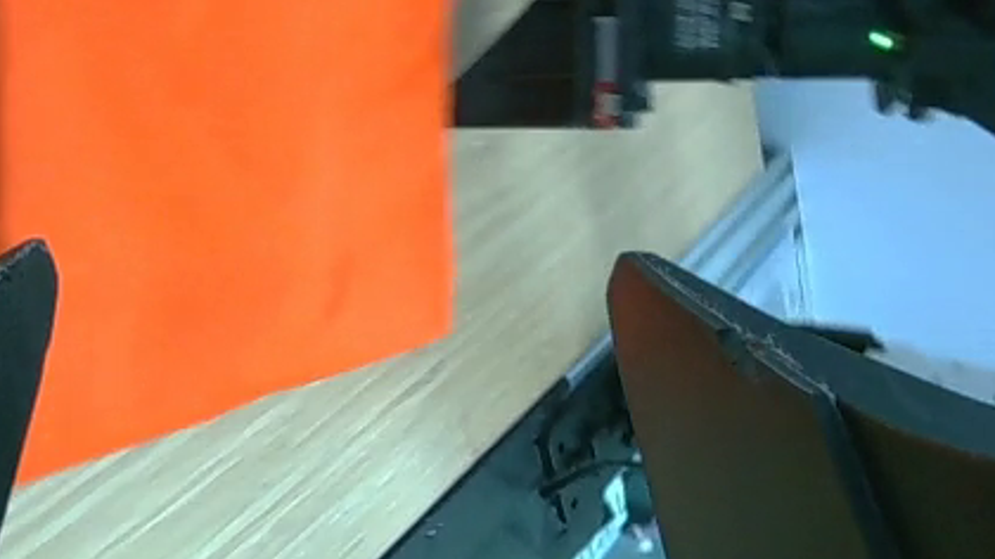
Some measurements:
**Question:** What's the lateral misalignment of the orange cloth at x=193, y=91 relative to the jaws in centimeters?
**Answer:** left by 5.5

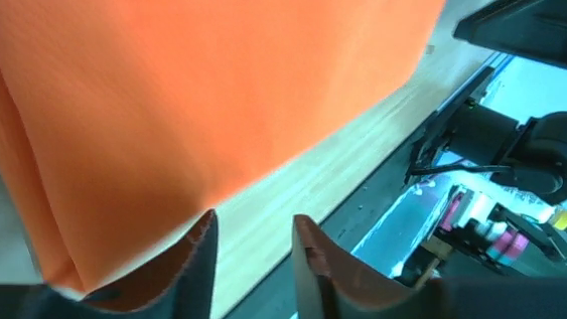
**Question:** What's the lateral misalignment of the orange cloth at x=142, y=66 relative to the jaws in centimeters?
**Answer:** left by 2.8

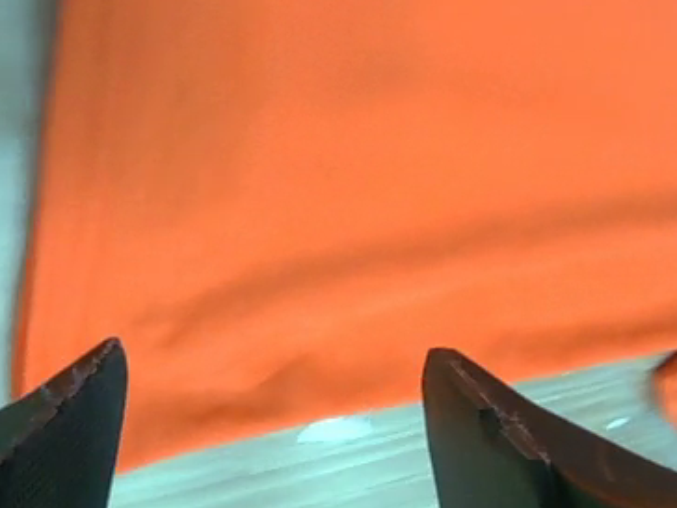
**Question:** What's the lateral misalignment of the orange cloth at x=510, y=90 relative to the jaws in centimeters?
**Answer:** right by 7.9

